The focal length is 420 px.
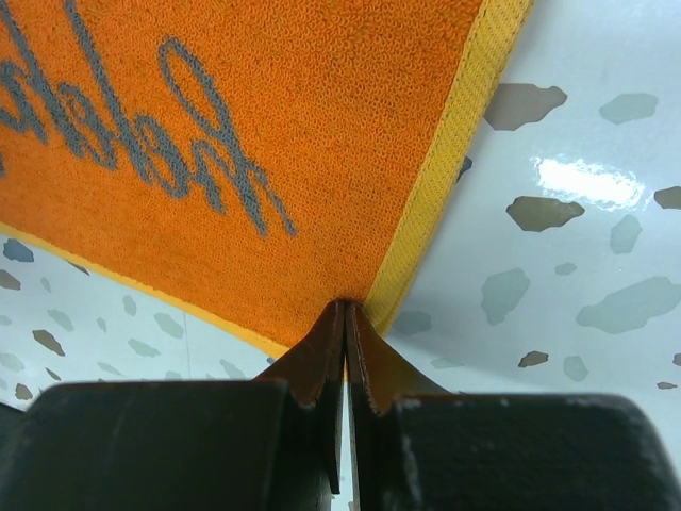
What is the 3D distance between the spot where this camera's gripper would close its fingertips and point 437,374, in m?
0.045

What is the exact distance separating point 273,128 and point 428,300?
7.6 centimetres

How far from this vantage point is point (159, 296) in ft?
0.584

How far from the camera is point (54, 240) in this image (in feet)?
0.583

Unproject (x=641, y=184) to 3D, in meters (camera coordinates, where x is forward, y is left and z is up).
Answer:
(0.109, -0.077, 0.020)

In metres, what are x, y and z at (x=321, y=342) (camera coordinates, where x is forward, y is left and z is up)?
(0.103, 0.007, -0.020)

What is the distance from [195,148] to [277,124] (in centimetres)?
3.1

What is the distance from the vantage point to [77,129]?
0.143 metres

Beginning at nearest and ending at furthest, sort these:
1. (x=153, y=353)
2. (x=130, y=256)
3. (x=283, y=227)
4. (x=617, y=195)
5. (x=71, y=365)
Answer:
(x=617, y=195) → (x=283, y=227) → (x=130, y=256) → (x=153, y=353) → (x=71, y=365)

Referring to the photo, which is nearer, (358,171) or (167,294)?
(358,171)

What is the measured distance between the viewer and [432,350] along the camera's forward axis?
0.513 feet

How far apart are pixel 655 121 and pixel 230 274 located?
137mm

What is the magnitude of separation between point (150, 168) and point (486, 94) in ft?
0.360

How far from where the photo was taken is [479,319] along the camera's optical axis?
144 mm

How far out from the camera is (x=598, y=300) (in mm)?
128

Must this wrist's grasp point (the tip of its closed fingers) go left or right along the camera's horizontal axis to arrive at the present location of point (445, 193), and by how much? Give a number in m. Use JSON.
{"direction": "right", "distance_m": 0.029}

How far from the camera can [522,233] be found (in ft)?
0.409

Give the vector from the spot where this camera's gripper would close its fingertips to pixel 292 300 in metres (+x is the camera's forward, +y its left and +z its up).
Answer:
(0.004, 0.019, 0.004)

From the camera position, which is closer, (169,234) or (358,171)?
(358,171)

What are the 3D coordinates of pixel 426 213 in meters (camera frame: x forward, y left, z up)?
(0.123, -0.023, 0.014)

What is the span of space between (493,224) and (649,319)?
0.057 meters

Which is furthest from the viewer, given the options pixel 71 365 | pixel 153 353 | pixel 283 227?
pixel 71 365

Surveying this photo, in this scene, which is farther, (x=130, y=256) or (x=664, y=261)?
(x=130, y=256)

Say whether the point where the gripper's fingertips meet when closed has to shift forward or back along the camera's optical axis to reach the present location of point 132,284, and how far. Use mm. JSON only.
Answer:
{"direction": "forward", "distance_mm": 30}

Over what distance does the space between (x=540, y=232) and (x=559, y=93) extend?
39mm

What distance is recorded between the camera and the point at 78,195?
0.519ft

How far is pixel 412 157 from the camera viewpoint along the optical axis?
11.5 cm
